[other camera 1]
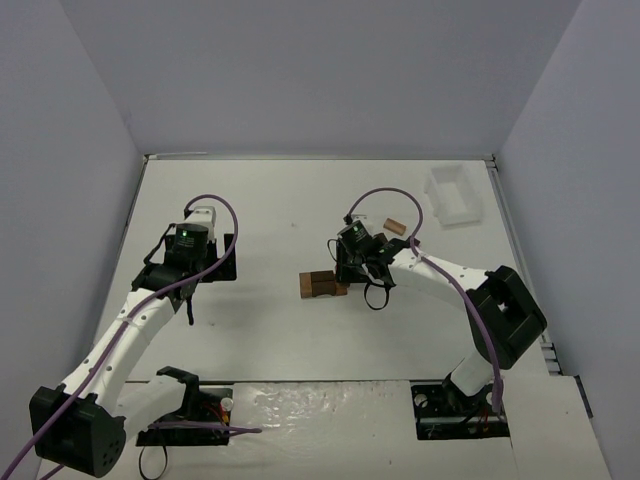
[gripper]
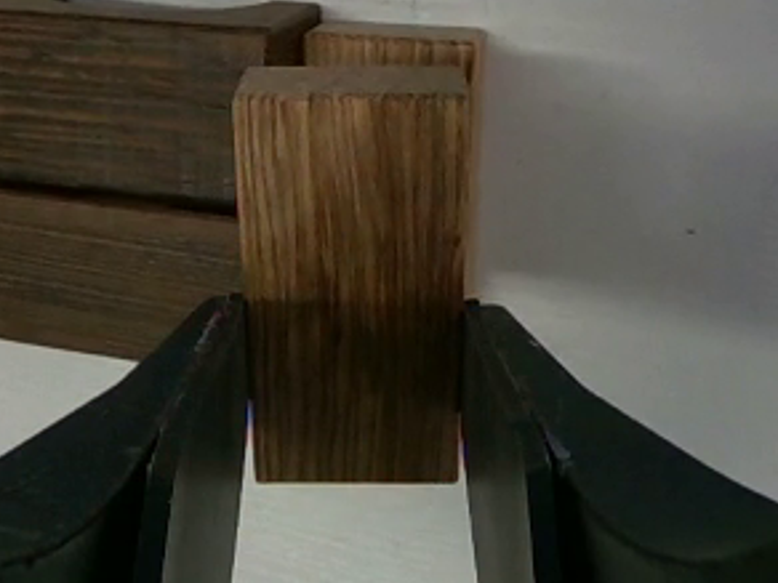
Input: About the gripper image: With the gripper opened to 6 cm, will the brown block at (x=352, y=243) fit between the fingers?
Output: Yes
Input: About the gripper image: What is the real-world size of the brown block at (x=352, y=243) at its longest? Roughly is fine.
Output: Roughly 6 cm.
